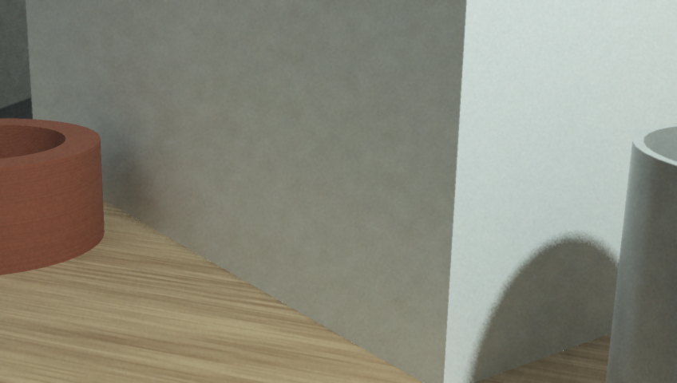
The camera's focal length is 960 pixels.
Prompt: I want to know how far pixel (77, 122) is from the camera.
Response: approximately 548 millimeters

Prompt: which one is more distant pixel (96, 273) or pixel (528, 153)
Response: pixel (96, 273)

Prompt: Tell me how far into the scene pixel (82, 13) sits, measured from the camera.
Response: approximately 520 millimeters

